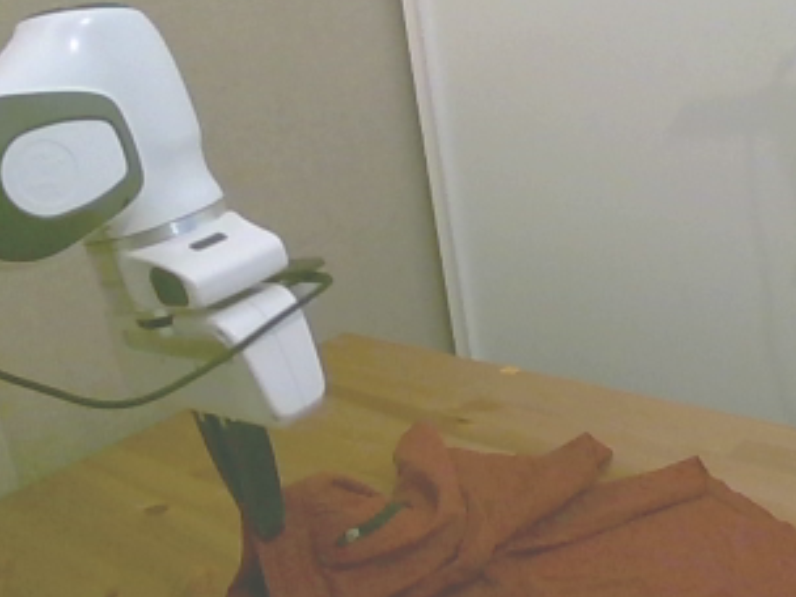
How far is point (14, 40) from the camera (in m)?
0.558
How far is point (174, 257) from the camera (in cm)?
57.6
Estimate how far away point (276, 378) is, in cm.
56.9
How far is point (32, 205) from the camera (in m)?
0.510
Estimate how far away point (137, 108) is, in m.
0.575
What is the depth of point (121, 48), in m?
0.572
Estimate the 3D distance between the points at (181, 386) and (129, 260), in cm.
10.3
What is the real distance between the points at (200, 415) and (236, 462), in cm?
4.0
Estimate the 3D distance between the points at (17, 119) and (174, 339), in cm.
18.2
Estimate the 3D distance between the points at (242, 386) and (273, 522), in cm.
13.0
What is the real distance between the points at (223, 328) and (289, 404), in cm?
5.6
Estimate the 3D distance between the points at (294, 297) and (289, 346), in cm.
2.9
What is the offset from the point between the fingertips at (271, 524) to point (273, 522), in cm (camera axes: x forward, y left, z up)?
-0.8, -0.4, 0.4
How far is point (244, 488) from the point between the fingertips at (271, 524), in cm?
3.9
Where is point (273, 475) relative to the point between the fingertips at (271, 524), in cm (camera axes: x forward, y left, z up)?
-1.4, -0.5, 3.6
